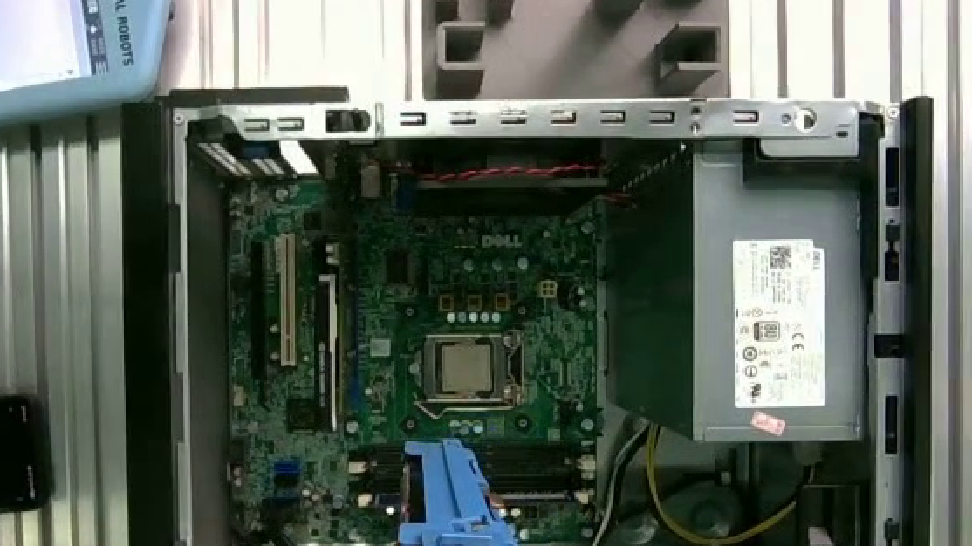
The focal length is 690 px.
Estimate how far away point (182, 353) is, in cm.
30.7
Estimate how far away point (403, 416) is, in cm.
45.9
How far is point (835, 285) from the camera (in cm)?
31.7
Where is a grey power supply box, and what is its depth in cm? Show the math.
Location: (737, 318)
Edge pixels: (737, 143), (737, 440)
Span in the image = 440 - 143 = 297 px
Physical span ~ 13.7 cm
Depth = focal length * physical span / span in the image = 690 * 13.7 / 297 = 31.8 cm
